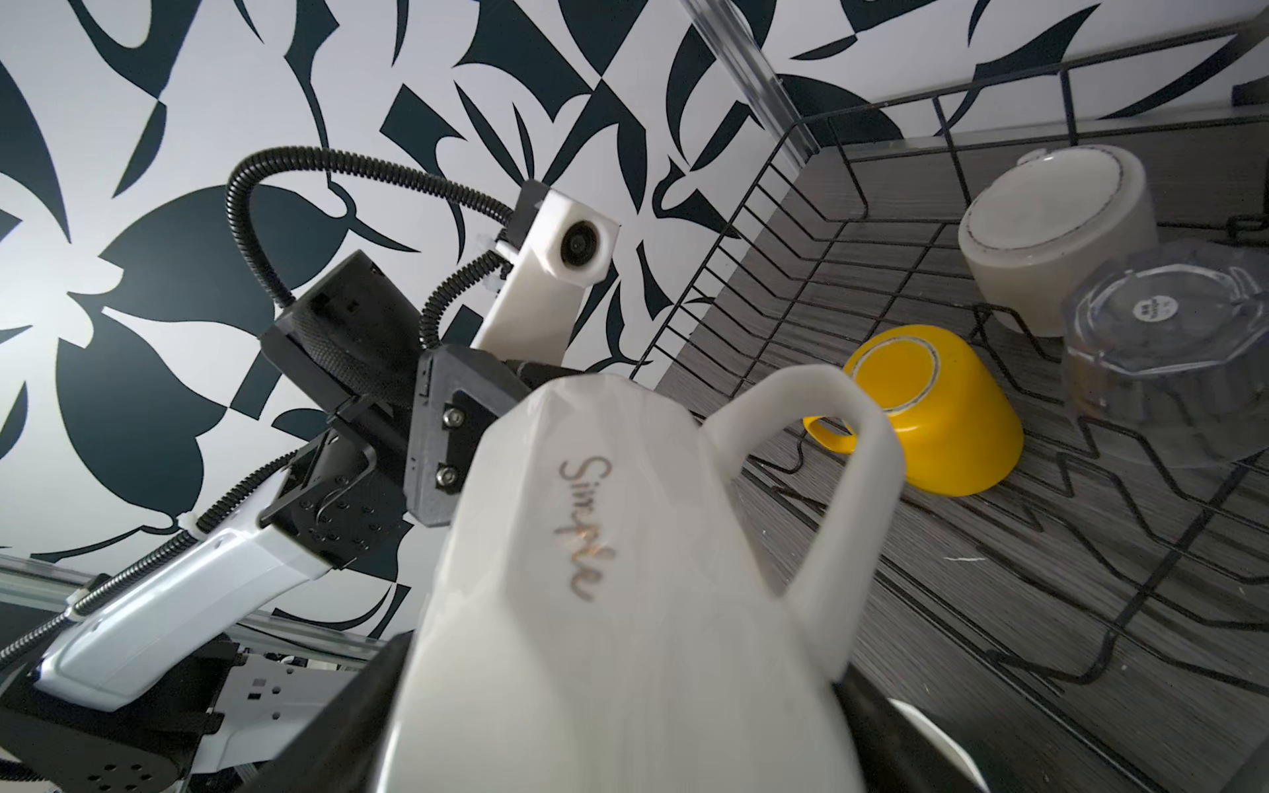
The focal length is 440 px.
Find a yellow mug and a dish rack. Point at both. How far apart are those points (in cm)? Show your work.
Yellow mug: pixel (919, 370), depth ≈ 25.9 cm
Dish rack: pixel (1077, 585), depth ≈ 26.3 cm
Offset in the image plane ≈ 15.3 cm
Depth offset = 26.3 - 25.9 = 0.4 cm
Distance = sqrt(offset in the image plane^2 + depth offset^2) = sqrt(15.3^2 + 0.4^2) = 15.3 cm
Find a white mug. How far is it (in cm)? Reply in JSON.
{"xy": [1064, 213], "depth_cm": 25.2}
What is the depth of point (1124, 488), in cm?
26.3
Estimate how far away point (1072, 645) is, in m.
0.255
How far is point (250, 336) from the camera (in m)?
0.514
